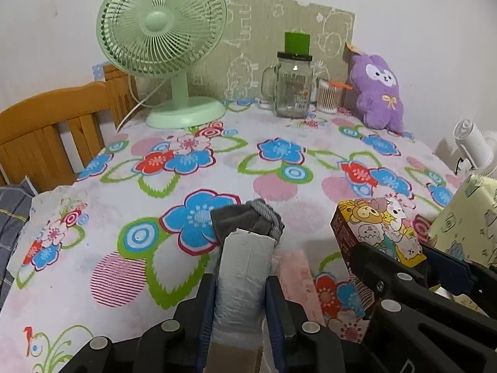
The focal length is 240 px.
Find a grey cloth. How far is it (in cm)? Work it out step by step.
Pixel: (255, 217)
Edges: (215, 232), (280, 217)
Size in the image = √((280 - 215)² + (232 - 217)²) = 67 px
True size ≈ 5.4 cm
Distance from the camera = focal length · true size / size in the image = 240 · 5.4 / 67 = 19.3 cm
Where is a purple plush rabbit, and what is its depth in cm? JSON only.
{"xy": [380, 103], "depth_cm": 41.8}
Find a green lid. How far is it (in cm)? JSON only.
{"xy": [296, 42], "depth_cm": 35.4}
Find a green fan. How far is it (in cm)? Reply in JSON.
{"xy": [157, 40], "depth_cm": 27.2}
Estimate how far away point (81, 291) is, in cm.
17.4
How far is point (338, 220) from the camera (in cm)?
14.1
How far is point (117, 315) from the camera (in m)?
0.162
